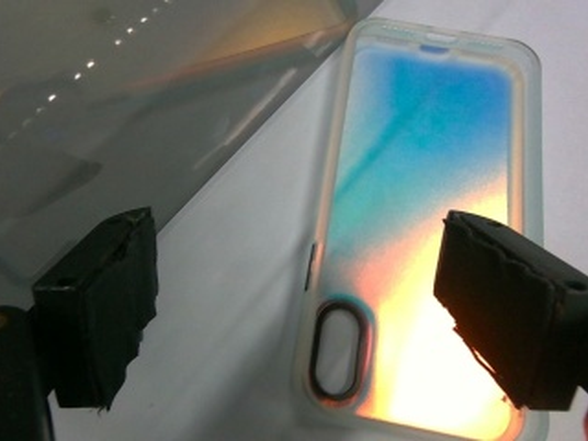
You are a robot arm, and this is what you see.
Comparing the spot at (x=65, y=322) and the box wall at (x=57, y=120), the more distant object is the box wall at (x=57, y=120).
The camera's distance to the spot at (x=498, y=142) comes out to 15.8 cm.
The spot at (x=272, y=149) is at a depth of 14.8 cm.
The case at (x=425, y=228) appears at a camera distance of 14.4 cm.
